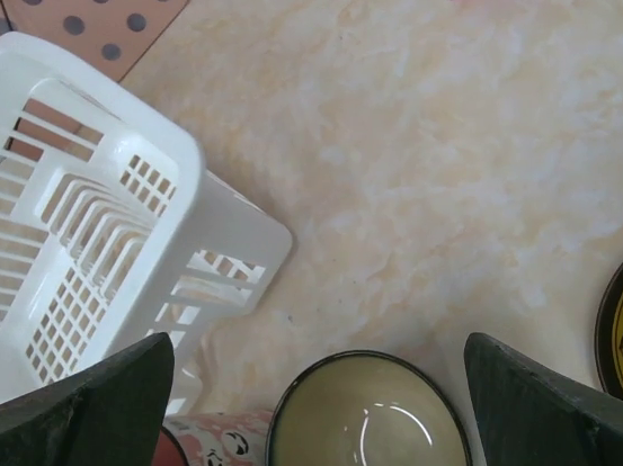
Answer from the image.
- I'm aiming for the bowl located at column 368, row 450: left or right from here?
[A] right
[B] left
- A
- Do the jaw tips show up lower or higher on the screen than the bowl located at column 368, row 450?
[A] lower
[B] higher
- B
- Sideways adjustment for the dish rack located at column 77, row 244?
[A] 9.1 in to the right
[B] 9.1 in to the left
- B
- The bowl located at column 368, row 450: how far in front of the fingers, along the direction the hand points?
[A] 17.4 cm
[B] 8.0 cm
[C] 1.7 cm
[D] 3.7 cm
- D
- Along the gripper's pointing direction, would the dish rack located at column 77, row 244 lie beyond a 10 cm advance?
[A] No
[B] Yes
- B
